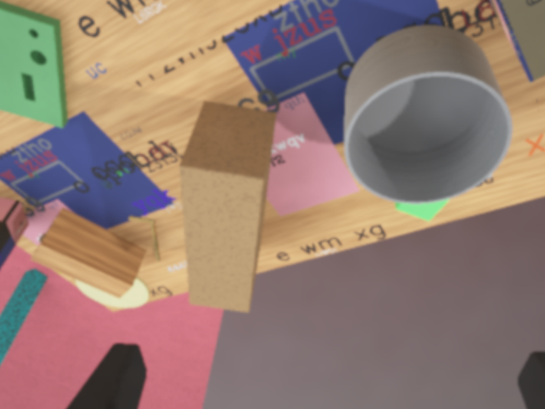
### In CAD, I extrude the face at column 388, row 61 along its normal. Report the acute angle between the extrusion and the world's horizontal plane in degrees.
0

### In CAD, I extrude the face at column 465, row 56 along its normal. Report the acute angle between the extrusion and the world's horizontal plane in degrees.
0

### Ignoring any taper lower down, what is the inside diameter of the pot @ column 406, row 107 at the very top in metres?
0.099

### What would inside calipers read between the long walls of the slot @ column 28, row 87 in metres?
0.008

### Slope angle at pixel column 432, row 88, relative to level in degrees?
0

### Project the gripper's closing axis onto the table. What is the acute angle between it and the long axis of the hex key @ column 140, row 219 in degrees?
83

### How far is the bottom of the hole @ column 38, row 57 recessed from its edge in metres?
0.007

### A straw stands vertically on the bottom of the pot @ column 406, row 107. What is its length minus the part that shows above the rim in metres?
0.058

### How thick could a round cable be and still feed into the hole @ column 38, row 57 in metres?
0.011

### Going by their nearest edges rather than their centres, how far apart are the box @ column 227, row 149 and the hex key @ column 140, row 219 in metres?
0.052

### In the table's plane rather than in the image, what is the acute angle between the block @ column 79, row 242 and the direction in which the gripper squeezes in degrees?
40

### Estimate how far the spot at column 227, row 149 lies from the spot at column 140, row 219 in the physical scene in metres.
0.182

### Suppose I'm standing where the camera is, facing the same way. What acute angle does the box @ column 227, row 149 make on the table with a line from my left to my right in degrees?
84

